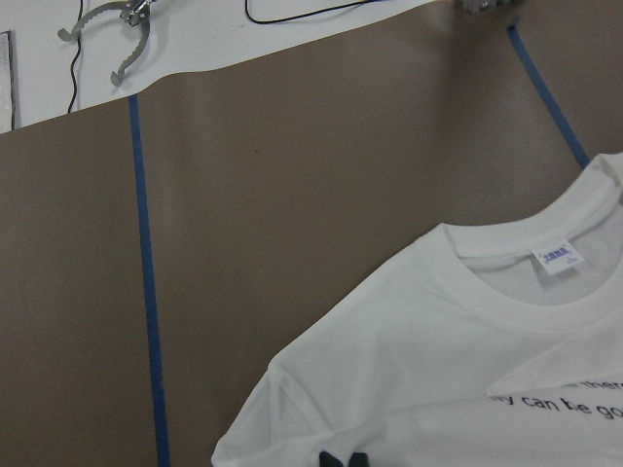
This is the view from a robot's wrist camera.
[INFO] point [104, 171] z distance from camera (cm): 46
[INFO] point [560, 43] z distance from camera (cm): 44
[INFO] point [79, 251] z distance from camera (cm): 43
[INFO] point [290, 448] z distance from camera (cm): 32
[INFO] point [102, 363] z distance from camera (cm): 39
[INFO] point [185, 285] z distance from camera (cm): 40
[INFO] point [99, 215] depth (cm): 44
